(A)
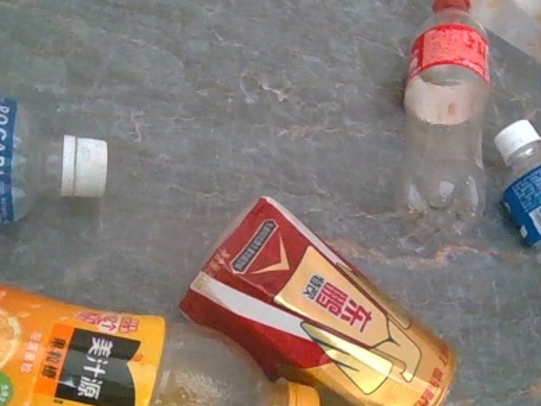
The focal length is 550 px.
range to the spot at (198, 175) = 0.352 m
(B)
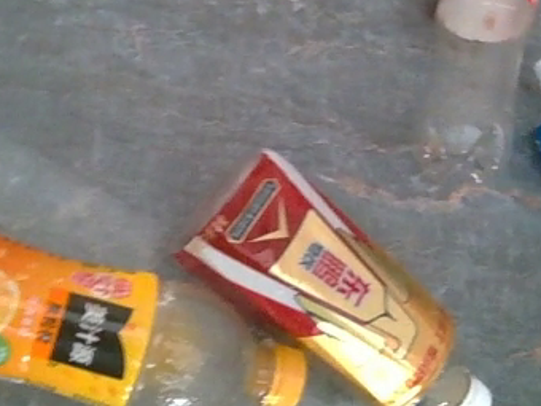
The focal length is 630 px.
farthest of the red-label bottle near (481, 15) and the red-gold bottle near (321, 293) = the red-label bottle
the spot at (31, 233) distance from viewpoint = 0.315 m
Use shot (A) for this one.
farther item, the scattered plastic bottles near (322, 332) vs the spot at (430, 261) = the spot at (430, 261)
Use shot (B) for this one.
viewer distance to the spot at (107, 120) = 0.341 m
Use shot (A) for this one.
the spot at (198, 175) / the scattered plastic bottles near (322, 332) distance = 0.142 m
